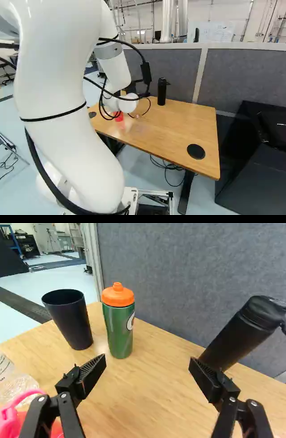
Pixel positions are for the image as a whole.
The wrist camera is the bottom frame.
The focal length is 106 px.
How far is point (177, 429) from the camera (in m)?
0.234
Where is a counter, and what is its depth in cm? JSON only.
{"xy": [153, 393], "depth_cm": 28.4}
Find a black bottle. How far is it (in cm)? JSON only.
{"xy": [239, 338], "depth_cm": 21.9}
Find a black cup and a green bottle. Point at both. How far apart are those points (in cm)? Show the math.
Black cup: at (71, 319), depth ≈ 26.6 cm
Green bottle: at (119, 330), depth ≈ 26.3 cm
Gap in the image plane ≈ 12.5 cm
Depth gap = 26.6 - 26.3 = 0.3 cm
Distance = √(gap in the image plane² + depth gap²) = √(12.5² + 0.3²) = 12.5 cm
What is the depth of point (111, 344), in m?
0.306
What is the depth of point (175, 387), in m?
0.303
